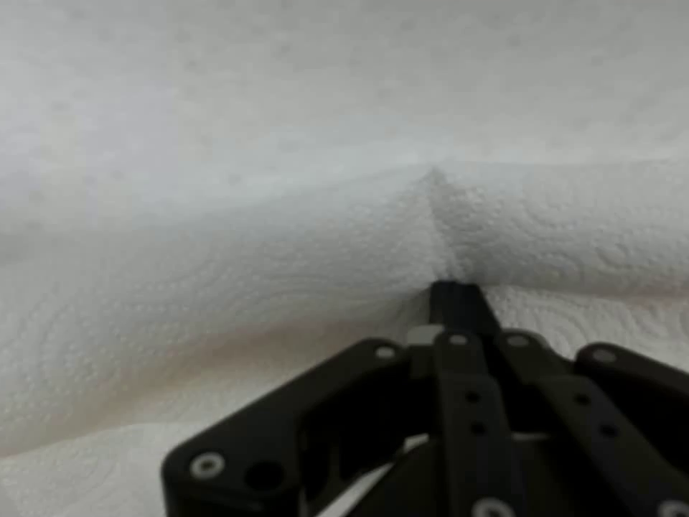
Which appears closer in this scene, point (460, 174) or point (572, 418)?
point (572, 418)

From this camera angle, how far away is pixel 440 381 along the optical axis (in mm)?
102

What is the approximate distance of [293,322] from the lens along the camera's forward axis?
158 millimetres

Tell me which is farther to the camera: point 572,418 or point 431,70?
point 431,70

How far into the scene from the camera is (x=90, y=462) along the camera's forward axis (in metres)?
0.183

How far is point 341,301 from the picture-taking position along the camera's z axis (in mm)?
157

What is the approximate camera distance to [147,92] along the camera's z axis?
14.4 centimetres

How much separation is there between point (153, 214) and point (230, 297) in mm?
35

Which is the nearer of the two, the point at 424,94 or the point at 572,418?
the point at 572,418

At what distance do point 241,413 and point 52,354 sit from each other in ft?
0.253

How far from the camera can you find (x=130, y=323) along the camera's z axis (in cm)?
15.0

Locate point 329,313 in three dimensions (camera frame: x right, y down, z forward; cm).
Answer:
(-0.4, 1.7, 15.9)

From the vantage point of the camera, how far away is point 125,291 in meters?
0.150

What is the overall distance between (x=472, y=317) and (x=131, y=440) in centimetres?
12.0

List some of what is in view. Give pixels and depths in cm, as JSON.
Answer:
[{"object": "paper towels", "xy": [326, 269], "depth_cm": 15.3}]

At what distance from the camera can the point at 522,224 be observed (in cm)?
14.7

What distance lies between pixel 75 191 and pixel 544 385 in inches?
5.39

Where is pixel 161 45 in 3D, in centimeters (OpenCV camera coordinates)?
(-4.7, -5.5, 13.9)
